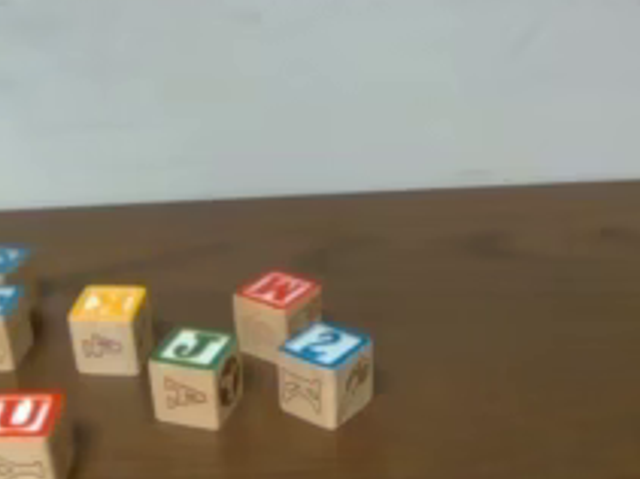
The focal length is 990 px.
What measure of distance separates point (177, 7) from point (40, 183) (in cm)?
14.1

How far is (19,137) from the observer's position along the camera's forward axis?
1.990 feet

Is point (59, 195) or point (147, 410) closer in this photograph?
point (147, 410)

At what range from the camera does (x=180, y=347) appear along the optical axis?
0.41m

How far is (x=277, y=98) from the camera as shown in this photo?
0.60 meters

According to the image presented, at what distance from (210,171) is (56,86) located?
0.348 feet

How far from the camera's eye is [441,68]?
599 millimetres

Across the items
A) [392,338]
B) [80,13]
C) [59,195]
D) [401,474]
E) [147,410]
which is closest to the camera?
[401,474]

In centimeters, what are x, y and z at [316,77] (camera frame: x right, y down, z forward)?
(-0.3, -9.4, 59.8)

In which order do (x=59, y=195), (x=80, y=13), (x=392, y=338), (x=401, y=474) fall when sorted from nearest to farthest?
(x=401, y=474) → (x=392, y=338) → (x=80, y=13) → (x=59, y=195)

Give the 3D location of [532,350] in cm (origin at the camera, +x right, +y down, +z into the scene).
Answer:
(9.6, 5.1, 45.7)

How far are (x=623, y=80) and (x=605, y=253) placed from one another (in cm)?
12.0

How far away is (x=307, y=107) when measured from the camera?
606 mm

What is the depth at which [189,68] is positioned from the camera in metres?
0.59

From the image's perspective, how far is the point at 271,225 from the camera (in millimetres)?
588

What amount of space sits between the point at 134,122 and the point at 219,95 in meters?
0.06

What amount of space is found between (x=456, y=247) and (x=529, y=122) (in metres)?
0.11

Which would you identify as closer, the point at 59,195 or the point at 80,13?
the point at 80,13

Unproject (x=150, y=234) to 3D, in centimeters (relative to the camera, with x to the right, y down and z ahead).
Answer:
(-10.2, -0.2, 58.4)

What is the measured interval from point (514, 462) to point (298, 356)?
0.10 meters

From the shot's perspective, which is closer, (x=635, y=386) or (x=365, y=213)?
(x=635, y=386)

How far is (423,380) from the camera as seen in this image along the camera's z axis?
0.44 meters

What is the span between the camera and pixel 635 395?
42.2cm
